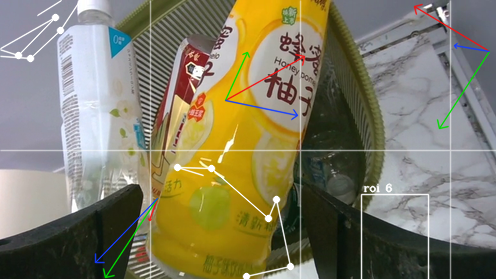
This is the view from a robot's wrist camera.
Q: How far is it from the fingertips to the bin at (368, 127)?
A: ~0.093 meters.
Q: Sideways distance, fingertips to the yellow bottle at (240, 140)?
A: 0.011 meters to the right.
